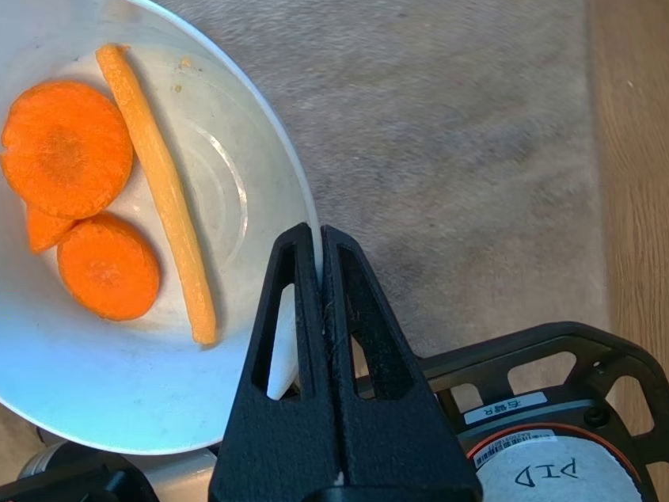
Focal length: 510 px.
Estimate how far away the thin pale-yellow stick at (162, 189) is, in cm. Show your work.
Real size ≈ 9.3 cm
Edge pixels: (112, 44), (215, 341)
Size in pixels = sqrt((215 - 112)^2 + (341 - 44)^2) = 314 px
Depth = focal length * real size / size in pixels = 510 * 9.3 / 314 = 15.1 cm
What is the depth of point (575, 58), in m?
0.668
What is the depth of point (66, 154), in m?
0.149
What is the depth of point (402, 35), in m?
0.683
